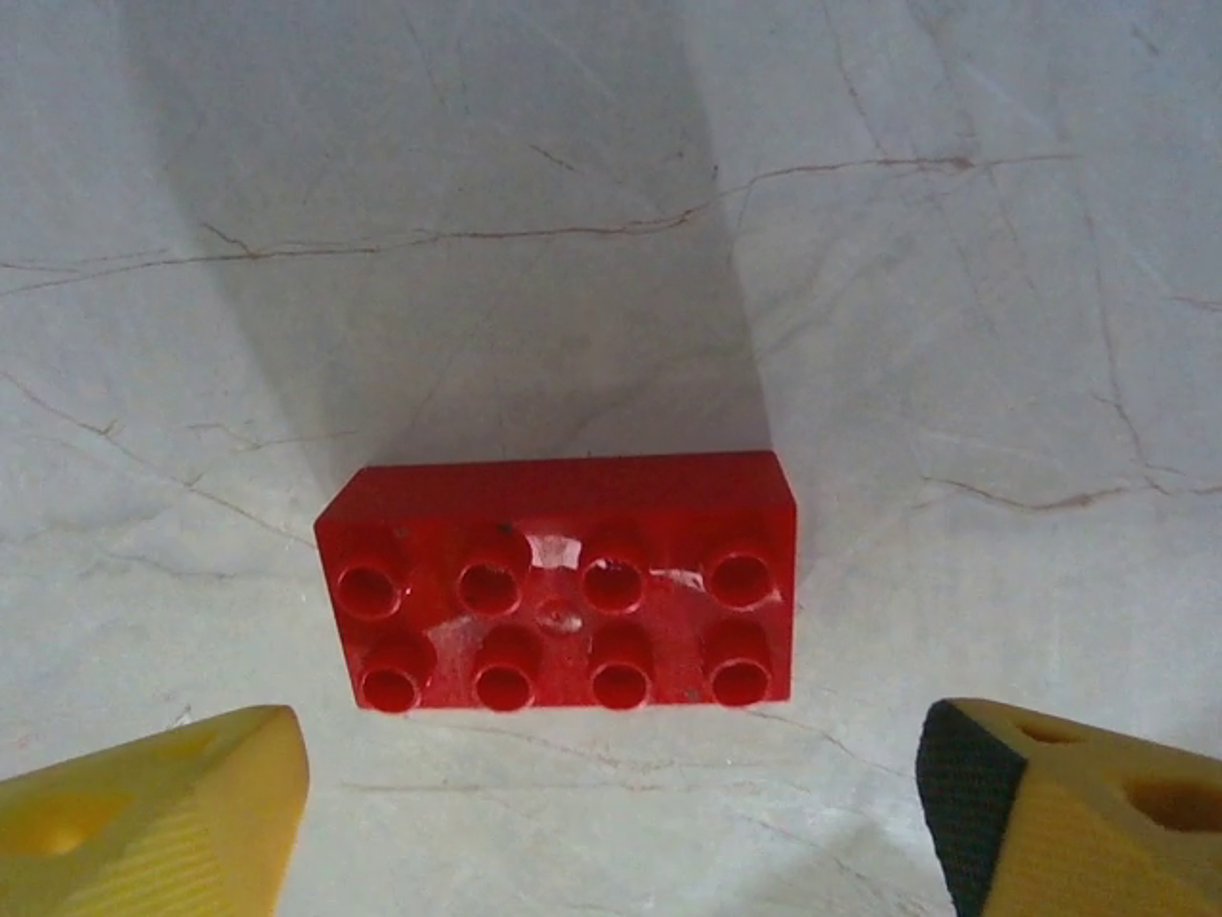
1. Find the true width of the red studded plastic brick.
3.5 cm
2. Give an estimate of the overall length of the red studded plastic brick.
6.1 cm
3. Checking: how far is the red studded plastic brick from my camera right now?
9.8 cm
